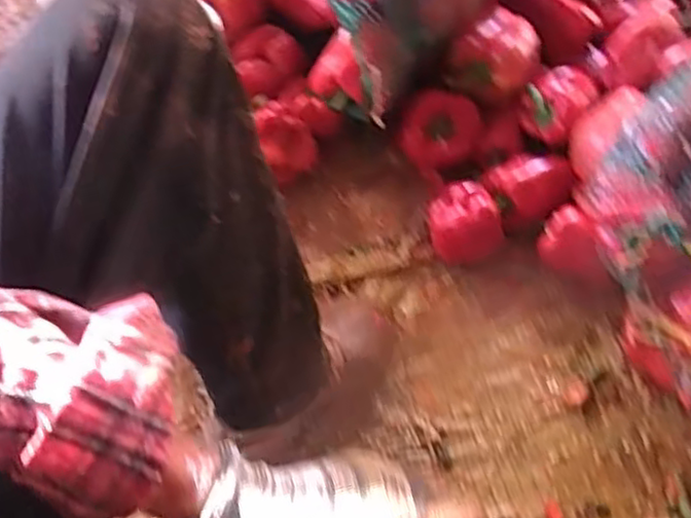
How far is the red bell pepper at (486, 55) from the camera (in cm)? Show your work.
Endpoints: (460, 92), (529, 23)
True size ≈ 12.0 cm
Size in the image = √((529 - 460)² + (92 - 23)²) = 98 px
Focal length ≈ 710 px
Distance = focal length × true size / size in the image = 710 × 12.0 / 98 = 86.9 cm
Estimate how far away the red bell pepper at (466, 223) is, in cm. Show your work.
Endpoints: (466, 180), (466, 266)
True size ≈ 10.1 cm
Size in the image = 266 - 180 = 86 px
Distance = focal length × true size / size in the image = 710 × 10.1 / 86 = 83.4 cm
